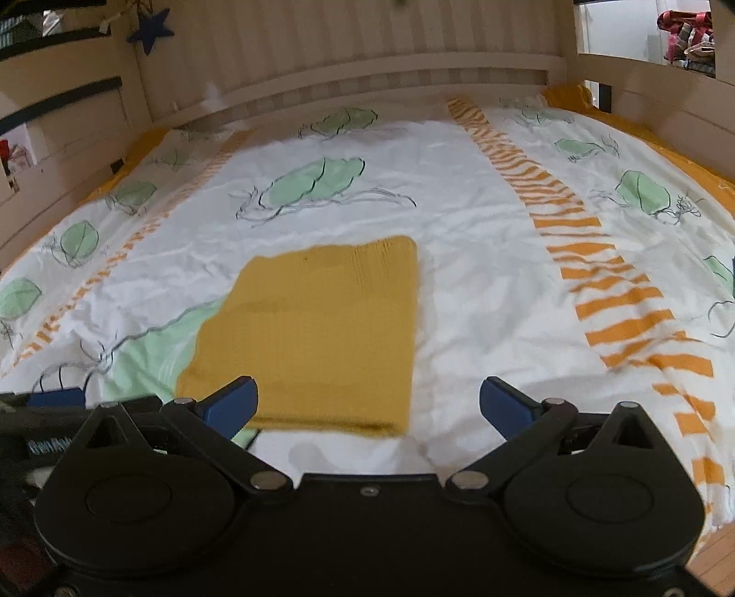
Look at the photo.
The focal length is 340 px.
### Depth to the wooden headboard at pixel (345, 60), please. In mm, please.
1134 mm

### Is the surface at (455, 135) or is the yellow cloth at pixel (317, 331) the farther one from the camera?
The surface at (455, 135)

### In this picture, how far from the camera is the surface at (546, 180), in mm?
509 mm

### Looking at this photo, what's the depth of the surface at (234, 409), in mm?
108 mm

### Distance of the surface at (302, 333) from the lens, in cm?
28 cm

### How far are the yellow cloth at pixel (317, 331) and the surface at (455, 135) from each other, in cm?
75 cm

